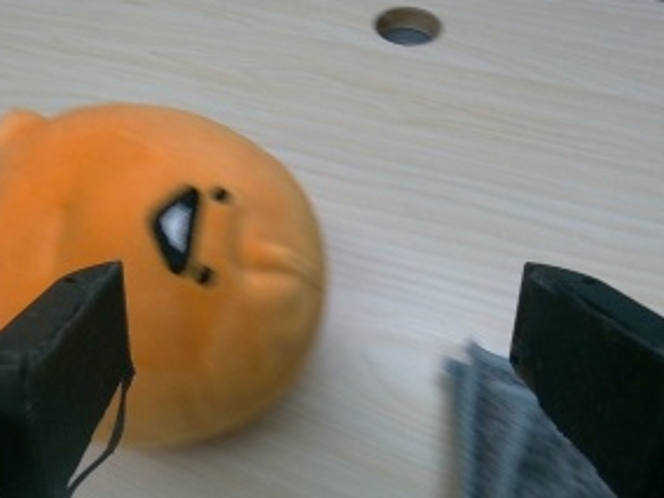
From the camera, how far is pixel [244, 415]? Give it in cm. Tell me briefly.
Roughly 17 cm.

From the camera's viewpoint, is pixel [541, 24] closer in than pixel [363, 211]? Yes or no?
no

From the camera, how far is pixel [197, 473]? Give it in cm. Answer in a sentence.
That's 20 cm.

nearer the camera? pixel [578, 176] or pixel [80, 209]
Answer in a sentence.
The nearer one is pixel [80, 209].

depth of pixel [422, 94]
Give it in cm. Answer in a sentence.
I'd estimate 34 cm.

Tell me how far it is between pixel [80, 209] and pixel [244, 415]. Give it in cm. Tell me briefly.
roughly 9 cm

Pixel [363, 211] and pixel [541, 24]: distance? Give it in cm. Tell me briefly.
Around 22 cm, point to point.

